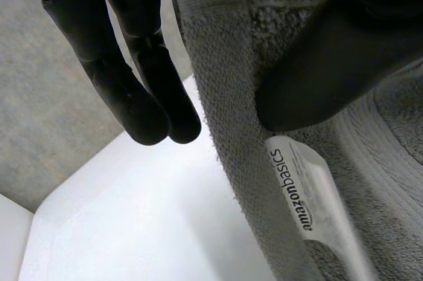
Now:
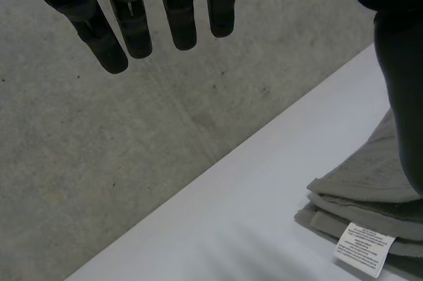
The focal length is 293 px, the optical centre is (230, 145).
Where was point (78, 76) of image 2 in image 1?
out of view
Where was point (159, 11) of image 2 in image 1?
out of view
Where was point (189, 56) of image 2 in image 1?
out of view
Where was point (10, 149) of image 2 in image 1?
[12, 16]
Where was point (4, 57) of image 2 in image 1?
out of view
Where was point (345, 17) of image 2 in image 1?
out of view
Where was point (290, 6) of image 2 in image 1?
out of view
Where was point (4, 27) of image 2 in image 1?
out of view
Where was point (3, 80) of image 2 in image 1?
out of view
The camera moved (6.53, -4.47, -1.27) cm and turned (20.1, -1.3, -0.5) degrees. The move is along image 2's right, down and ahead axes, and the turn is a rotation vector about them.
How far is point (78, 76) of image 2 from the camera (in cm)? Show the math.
Match in image 1: out of view, so can't triangulate
Depth by eye ~ 57.4 cm
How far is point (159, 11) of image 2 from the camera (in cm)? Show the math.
Match in image 1: out of view, so can't triangulate
Depth by eye ~ 62.7 cm
